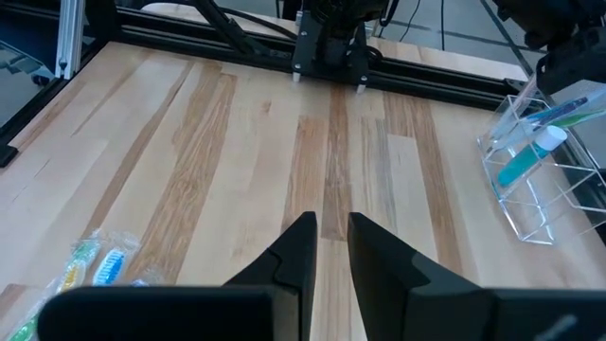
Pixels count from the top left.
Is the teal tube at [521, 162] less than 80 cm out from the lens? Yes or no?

yes

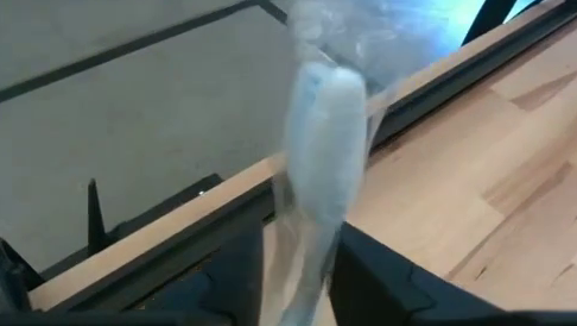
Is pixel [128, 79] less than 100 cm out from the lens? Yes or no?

no

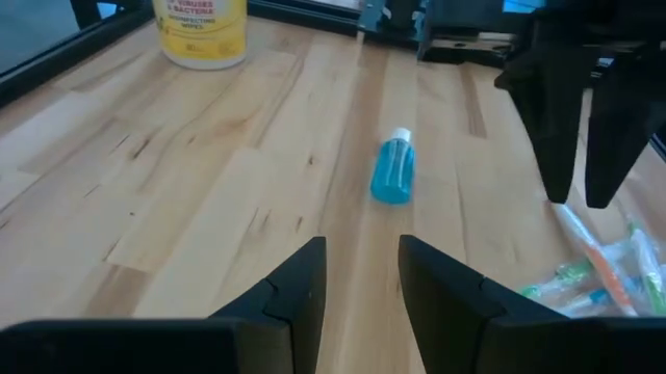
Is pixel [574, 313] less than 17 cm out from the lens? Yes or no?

no

